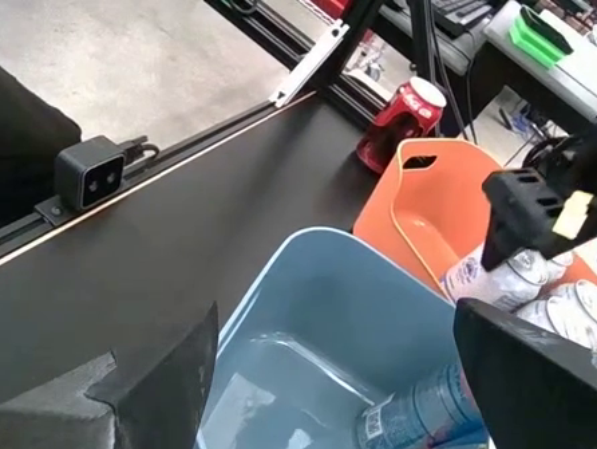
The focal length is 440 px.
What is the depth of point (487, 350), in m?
0.090
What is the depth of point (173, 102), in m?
1.818
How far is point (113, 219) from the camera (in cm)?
37.3
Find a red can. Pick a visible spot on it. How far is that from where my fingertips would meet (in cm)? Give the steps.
Where the fingertips would meet: at (336, 317), depth ~ 10.9 cm
Red can: at (406, 119), depth ~ 53.6 cm
Ahead = object depth - fingertip depth = 53.6 - 10.9 = 42.7 cm
Right of the fingertips ~ 12.8 cm
Down from the fingertips ~ -17.0 cm
Distance = sqrt(ahead**2 + right**2 + down**2) = sqrt(42.7**2 + 12.8**2 + (-17.0)**2) = 47.7 cm
